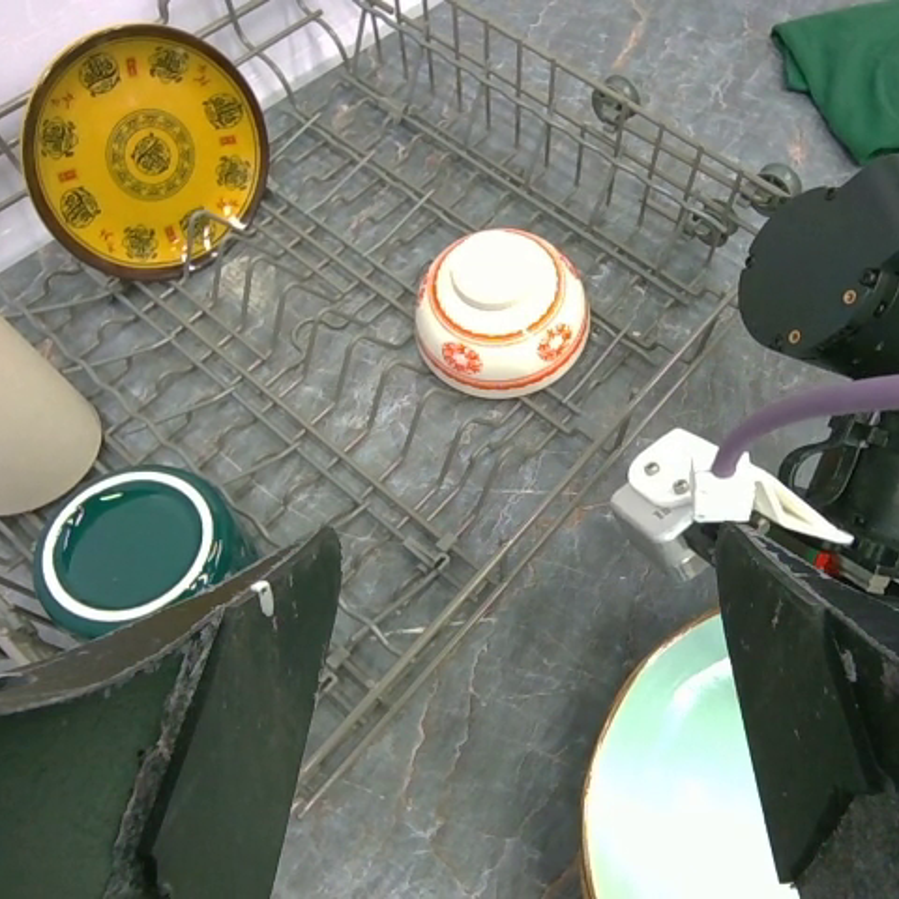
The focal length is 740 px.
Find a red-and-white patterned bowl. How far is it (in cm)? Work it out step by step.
Position in the image: (501, 304)
Endpoints: (416, 313), (589, 313)
Size in the image = 589 - 416 = 173 px
Physical size ≈ 10.5 cm
Distance from the camera = focal length * physical size / size in the image = 740 * 10.5 / 173 = 44.9 cm
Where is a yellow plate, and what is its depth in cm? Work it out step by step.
Position in the image: (143, 135)
Endpoints: (76, 46), (209, 252)
Size in the image = sqrt((209 - 76)^2 + (252 - 46)^2) = 245 px
Physical size ≈ 14.0 cm
Distance from the camera = focal length * physical size / size in the image = 740 * 14.0 / 245 = 42.3 cm
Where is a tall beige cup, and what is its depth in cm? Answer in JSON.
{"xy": [10, 429], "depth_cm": 36.2}
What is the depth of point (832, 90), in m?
0.592
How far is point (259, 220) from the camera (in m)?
0.522
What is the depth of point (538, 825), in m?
0.360
